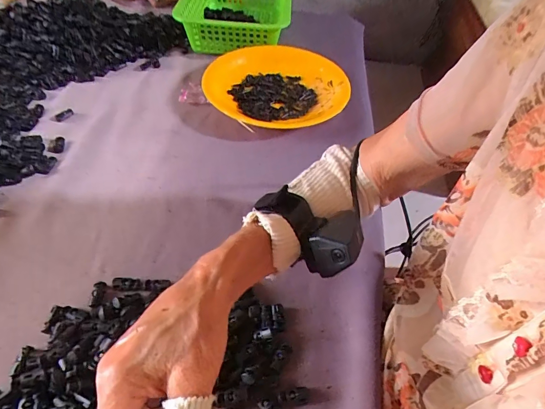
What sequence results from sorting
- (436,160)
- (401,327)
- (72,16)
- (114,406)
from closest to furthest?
(114,406) → (436,160) → (401,327) → (72,16)

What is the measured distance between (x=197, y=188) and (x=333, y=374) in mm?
285

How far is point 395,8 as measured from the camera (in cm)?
146.1

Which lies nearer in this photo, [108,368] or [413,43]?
[108,368]

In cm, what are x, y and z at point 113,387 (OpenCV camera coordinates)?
(-8.2, 9.4, 18.4)

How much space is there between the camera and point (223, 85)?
63.1cm

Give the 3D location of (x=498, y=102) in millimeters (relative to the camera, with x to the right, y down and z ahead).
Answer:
(145, -65, 228)

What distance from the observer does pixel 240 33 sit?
666 mm

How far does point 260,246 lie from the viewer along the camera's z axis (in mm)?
263

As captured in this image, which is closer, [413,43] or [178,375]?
[178,375]

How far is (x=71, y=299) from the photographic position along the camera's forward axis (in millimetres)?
376

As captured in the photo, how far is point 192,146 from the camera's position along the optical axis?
0.537 meters

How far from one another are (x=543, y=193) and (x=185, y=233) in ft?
1.172

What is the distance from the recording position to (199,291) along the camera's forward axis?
0.711 feet

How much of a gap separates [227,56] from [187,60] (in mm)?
98

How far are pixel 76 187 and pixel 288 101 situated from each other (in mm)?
365

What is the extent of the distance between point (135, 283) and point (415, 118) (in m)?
0.324

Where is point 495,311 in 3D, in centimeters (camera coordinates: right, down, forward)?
(13.6, 6.5, 21.8)

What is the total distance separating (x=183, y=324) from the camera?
202mm

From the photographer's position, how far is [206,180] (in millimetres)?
497

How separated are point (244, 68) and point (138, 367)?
1.864 feet

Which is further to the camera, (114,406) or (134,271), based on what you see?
(134,271)

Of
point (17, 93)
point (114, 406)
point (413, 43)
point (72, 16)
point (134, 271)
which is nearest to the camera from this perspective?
point (114, 406)
